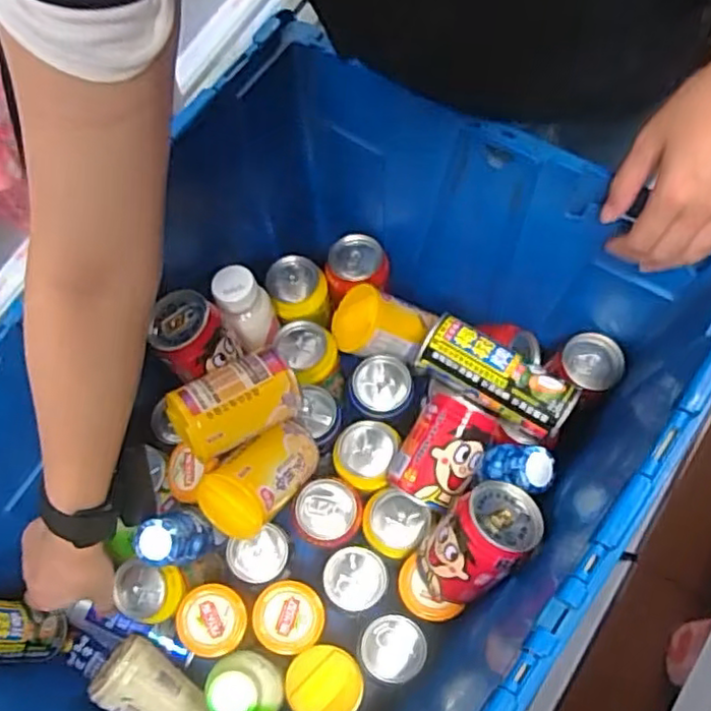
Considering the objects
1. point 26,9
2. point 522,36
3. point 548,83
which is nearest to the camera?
point 26,9

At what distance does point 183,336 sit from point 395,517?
0.239 metres

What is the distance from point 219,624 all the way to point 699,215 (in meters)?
0.455

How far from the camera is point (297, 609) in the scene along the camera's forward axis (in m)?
0.521

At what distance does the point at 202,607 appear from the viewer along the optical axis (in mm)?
521

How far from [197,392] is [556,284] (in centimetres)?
32.4

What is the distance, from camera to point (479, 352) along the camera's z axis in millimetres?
577

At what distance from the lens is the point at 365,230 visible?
68.3 centimetres

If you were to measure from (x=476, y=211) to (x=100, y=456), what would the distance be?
0.359 metres

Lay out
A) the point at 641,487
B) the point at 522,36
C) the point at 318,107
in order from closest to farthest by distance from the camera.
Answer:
the point at 641,487, the point at 522,36, the point at 318,107

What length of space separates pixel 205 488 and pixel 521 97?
1.234ft

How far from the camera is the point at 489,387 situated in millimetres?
571

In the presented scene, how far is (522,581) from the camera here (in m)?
0.471

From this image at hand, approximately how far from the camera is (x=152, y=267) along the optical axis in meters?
0.372

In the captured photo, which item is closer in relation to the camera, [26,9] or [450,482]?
[26,9]

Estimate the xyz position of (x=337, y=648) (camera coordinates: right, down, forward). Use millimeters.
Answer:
(-17, 253, 534)

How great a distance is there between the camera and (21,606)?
0.526m

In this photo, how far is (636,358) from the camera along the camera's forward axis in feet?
1.918

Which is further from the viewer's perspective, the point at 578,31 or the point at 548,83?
the point at 548,83

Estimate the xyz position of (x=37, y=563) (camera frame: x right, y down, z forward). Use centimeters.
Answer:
(-25.6, 16.8, 49.8)

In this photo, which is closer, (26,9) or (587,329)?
(26,9)

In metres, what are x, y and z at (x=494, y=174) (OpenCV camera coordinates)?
(0.103, -0.130, 0.542)

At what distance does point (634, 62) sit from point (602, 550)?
1.059 ft
